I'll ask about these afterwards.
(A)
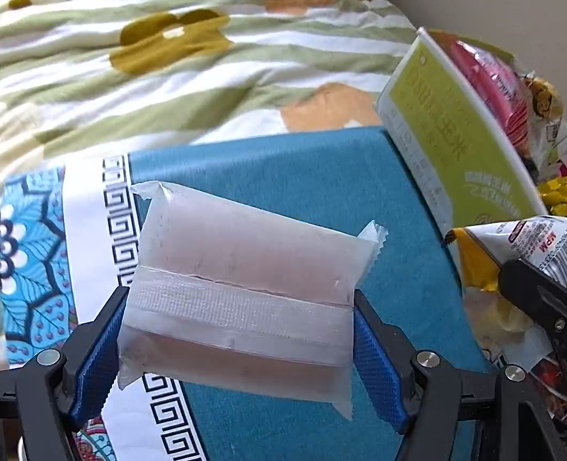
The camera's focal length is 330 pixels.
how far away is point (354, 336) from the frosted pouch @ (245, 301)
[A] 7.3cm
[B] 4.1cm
[B] 4.1cm
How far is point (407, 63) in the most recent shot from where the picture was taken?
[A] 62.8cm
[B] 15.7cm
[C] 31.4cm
[C] 31.4cm
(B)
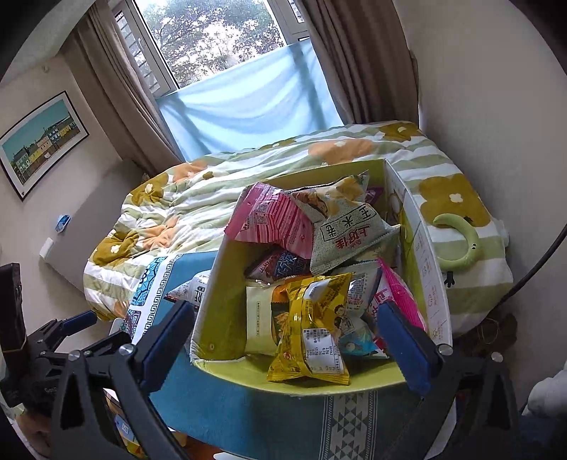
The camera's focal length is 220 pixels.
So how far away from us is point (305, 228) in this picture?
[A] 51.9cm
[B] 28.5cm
[B] 28.5cm
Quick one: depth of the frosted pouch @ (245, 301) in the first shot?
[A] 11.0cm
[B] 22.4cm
[A] 11.0cm
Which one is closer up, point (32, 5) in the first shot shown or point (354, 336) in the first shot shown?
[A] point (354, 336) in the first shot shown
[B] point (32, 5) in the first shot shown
[A] point (354, 336) in the first shot shown
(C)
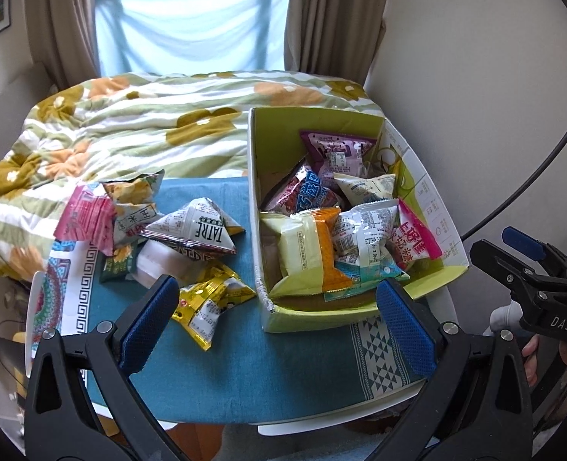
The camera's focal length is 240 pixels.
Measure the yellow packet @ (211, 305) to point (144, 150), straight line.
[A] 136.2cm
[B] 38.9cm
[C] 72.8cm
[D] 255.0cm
[C] 72.8cm
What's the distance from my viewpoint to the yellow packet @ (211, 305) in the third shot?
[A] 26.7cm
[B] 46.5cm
[A] 26.7cm
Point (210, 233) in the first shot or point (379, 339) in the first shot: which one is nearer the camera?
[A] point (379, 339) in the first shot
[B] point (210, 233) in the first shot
[A] point (379, 339) in the first shot
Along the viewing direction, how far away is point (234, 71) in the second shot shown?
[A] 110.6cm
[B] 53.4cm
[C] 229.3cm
[A] 110.6cm
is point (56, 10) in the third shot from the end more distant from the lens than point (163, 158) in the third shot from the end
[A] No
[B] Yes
[B] Yes
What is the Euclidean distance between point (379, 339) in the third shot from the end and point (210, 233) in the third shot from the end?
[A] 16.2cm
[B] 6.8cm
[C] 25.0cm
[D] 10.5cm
[B] 6.8cm
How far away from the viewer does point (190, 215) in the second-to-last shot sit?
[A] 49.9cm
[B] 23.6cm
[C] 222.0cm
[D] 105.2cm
[D] 105.2cm
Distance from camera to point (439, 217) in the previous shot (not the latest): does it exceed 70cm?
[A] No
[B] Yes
[A] No
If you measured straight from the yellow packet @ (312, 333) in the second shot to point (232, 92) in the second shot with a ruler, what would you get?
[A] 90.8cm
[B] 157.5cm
[B] 157.5cm
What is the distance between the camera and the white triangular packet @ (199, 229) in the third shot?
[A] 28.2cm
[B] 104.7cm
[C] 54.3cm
[A] 28.2cm
